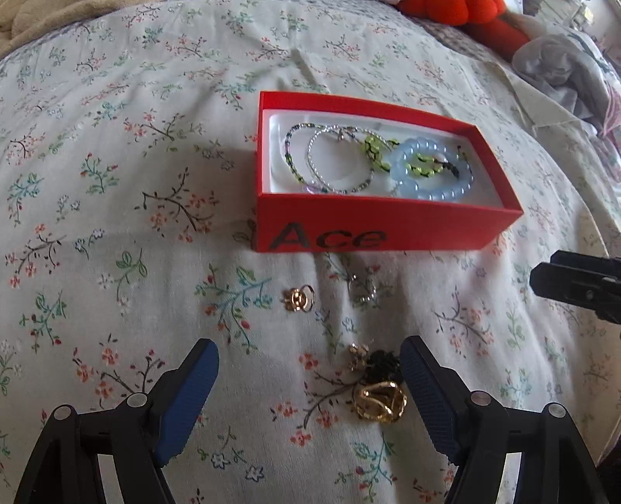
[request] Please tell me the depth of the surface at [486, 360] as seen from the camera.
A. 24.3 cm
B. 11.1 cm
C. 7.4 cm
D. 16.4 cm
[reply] D
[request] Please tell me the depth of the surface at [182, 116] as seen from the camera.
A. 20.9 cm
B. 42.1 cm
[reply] A
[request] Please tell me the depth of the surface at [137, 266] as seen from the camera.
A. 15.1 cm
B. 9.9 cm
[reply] A
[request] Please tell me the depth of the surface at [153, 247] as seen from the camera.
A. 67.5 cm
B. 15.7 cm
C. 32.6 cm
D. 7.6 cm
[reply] B
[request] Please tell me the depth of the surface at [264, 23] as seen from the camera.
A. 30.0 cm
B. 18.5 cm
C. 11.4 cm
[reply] A
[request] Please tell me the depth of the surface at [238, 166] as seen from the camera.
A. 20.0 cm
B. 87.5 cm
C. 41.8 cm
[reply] A
